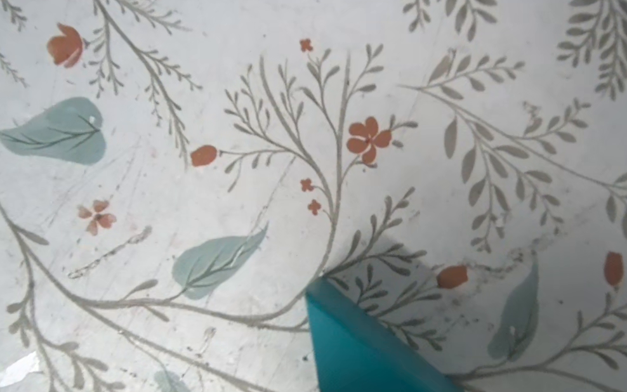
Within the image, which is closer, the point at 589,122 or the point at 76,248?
the point at 589,122

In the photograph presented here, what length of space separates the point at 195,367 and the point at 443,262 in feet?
0.275

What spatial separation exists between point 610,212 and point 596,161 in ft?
0.050

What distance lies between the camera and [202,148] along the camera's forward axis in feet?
0.465

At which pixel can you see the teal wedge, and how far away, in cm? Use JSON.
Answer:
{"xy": [380, 382], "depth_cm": 10.3}

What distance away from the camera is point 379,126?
0.133 m

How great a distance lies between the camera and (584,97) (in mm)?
123

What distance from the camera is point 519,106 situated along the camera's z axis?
0.126m

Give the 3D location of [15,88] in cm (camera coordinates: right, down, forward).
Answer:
(-9.0, -3.0, 15.2)

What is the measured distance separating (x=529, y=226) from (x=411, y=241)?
0.122 ft

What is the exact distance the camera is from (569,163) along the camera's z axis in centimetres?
12.3

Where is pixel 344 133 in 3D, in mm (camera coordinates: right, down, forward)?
(10, -18, 135)

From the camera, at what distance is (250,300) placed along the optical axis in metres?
0.137

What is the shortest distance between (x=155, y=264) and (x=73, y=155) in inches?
1.59

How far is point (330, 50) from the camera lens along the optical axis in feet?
0.449

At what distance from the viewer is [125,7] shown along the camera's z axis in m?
0.148
